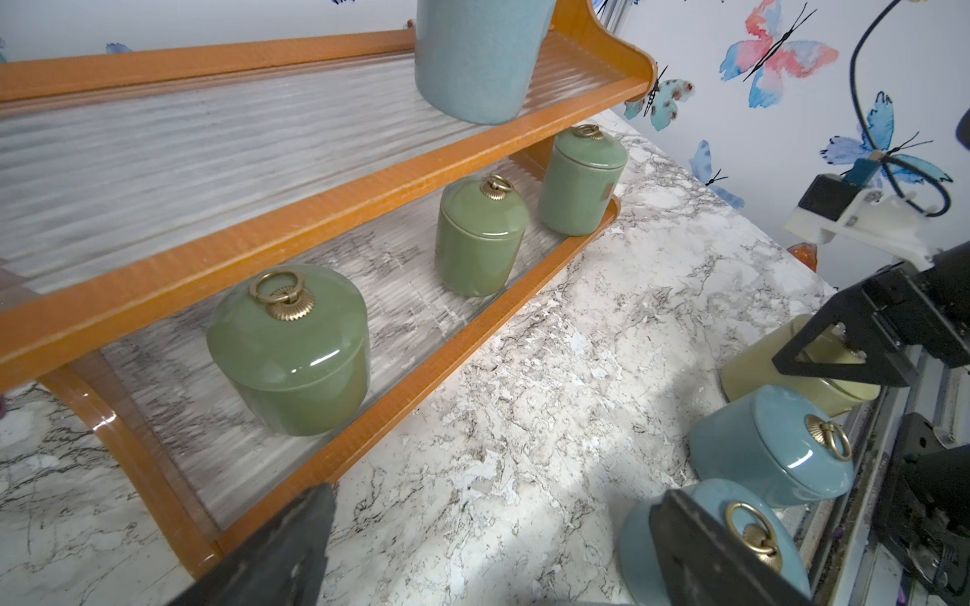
### After going 10 centimeters forward, am I still short of the pale blue canister near [722, 497]?
No

### After going 20 centimeters forward, am I still short of the green canister near [288, 339]?
No

### Before grasping the green canister near [288, 339], what lateral and vertical alignment move is needed? Give it in centimetres.
left 9.7, up 0.2

### My fingers vs the pale blue canister near [722, 497]: how far apart, left to right? Give it in centimetres.
right 13.3

